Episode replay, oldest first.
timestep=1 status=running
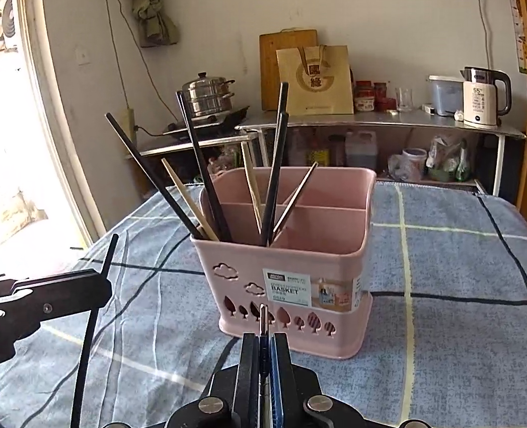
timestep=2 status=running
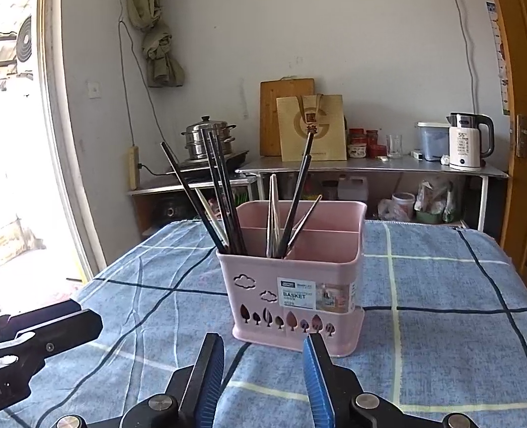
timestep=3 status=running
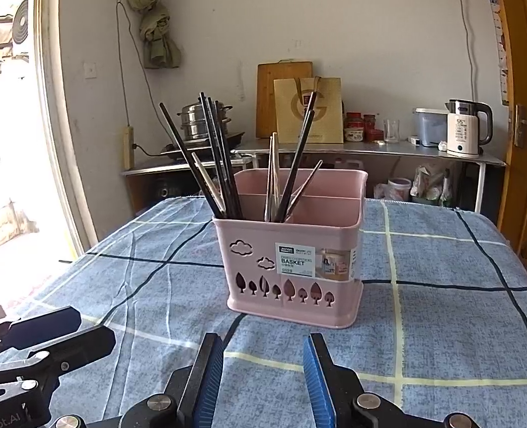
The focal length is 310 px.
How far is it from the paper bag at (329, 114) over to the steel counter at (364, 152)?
The direct distance between the paper bag at (329, 114) and the steel counter at (364, 152) works out to 12.1 inches.
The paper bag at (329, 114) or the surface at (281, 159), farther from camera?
Between the paper bag at (329, 114) and the surface at (281, 159), the greater distance from the camera belongs to the surface at (281, 159).
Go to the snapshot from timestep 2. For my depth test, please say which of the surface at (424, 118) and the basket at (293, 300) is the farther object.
Of the two, the surface at (424, 118) and the basket at (293, 300), the farther is the surface at (424, 118).
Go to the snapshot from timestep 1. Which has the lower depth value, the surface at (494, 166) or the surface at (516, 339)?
Looking at the surface at (494, 166) and the surface at (516, 339), what sits nearer the lens is the surface at (516, 339).
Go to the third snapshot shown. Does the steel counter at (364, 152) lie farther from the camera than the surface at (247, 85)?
No
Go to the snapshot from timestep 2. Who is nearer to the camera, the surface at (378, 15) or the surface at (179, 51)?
Looking at the surface at (378, 15) and the surface at (179, 51), what sits nearer the lens is the surface at (378, 15).
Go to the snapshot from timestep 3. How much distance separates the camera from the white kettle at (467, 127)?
The white kettle at (467, 127) lies at roughly 40.4 inches from the camera.
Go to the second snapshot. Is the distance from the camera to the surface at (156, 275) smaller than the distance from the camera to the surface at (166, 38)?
Yes
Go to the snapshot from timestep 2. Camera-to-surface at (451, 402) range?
The camera is separated from the surface at (451, 402) by 8.0 inches.
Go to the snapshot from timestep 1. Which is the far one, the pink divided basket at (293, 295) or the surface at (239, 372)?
Comparing the surface at (239, 372) and the pink divided basket at (293, 295), the more distant object is the pink divided basket at (293, 295).
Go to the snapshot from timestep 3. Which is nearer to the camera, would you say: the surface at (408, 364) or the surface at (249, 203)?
Out of the surface at (408, 364) and the surface at (249, 203), closest to the camera is the surface at (408, 364).
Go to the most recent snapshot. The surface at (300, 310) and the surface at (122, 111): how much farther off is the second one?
The extra depth of the surface at (122, 111) over the surface at (300, 310) is 47.3 inches.
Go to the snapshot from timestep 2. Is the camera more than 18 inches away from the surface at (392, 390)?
No
